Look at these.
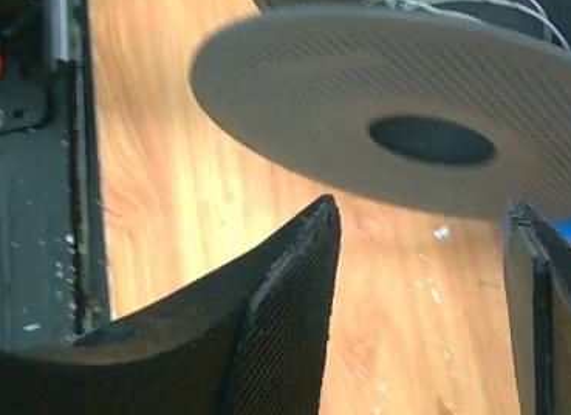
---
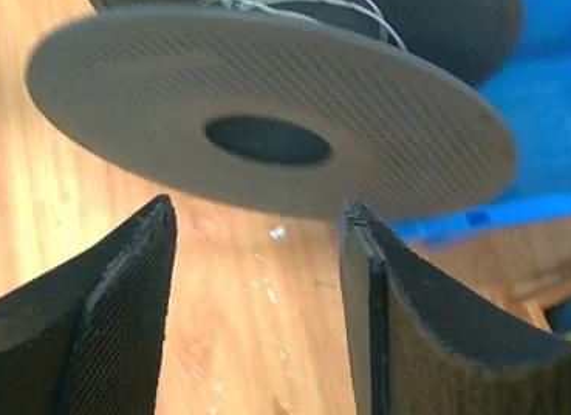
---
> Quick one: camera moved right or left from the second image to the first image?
left
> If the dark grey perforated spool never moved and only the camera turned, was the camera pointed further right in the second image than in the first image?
yes
